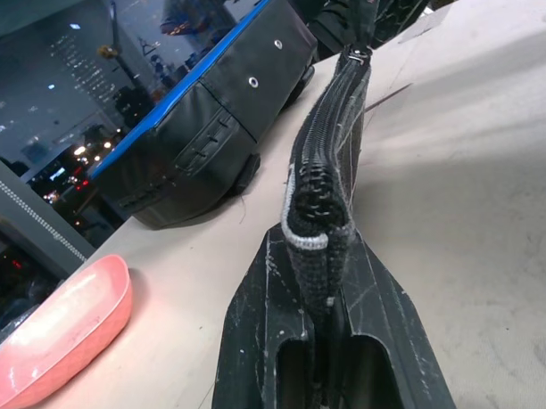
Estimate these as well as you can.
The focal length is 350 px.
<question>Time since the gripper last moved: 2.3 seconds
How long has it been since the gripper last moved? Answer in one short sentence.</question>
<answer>It has been 2.3 seconds since the gripper last moved.</answer>
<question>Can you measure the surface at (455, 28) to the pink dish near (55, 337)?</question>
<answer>0.595 m</answer>
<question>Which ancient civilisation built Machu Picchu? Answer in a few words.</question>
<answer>The Inca civilisation.</answer>
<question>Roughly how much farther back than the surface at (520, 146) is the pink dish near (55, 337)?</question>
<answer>0.146 m</answer>
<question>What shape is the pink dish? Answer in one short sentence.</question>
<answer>It is a long, shallow dish with rounded ends.</answer>
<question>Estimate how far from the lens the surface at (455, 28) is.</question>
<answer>0.452 m</answer>
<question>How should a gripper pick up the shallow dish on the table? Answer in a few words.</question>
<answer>Pinch its rim gently from above.</answer>
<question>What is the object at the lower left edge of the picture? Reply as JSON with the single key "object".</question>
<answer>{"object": "pink dish"}</answer>
